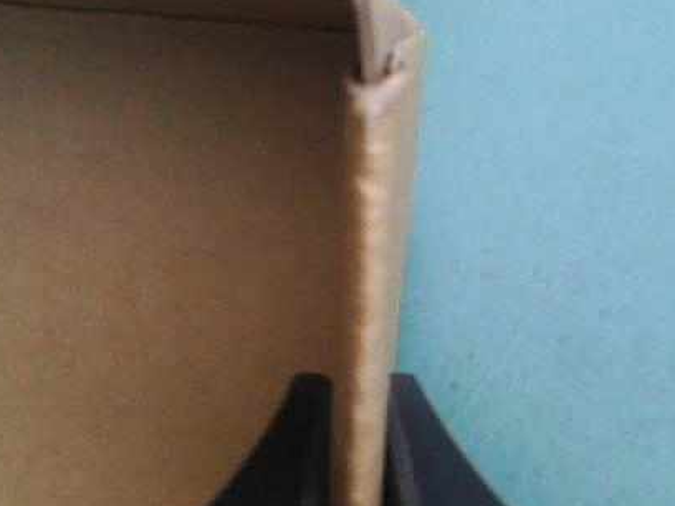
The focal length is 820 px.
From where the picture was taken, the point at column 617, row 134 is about 9.2 in away.
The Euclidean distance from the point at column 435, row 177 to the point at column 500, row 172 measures 0.7 in.
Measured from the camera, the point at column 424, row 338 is 8.9 in away.
